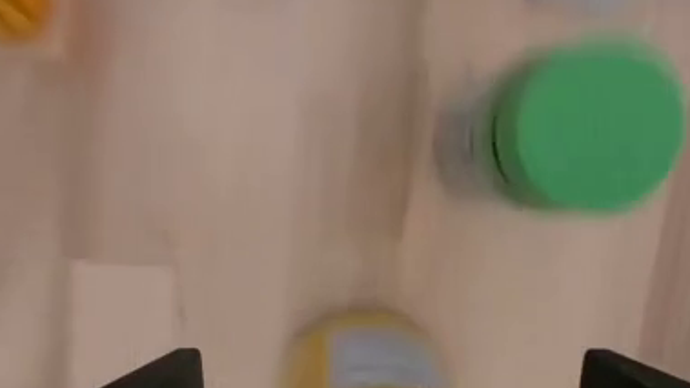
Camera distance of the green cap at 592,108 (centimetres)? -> Estimated at 14.3 cm.
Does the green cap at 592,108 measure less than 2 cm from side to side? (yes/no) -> no
